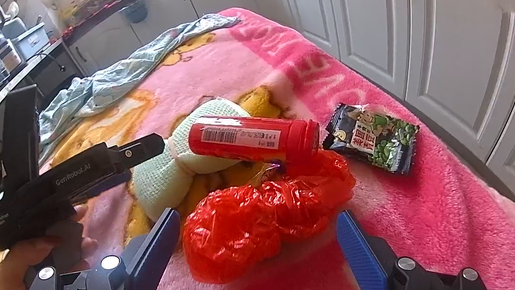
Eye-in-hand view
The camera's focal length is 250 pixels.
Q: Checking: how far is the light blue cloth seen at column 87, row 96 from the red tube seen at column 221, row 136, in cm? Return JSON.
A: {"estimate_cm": 49.2}
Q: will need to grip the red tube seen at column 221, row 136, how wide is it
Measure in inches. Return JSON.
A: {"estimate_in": 1.1}
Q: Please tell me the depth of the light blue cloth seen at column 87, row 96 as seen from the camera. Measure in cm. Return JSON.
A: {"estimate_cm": 46.5}
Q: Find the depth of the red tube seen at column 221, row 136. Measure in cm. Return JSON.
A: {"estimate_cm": 16.6}
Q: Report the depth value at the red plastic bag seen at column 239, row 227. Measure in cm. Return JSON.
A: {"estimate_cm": 12.1}
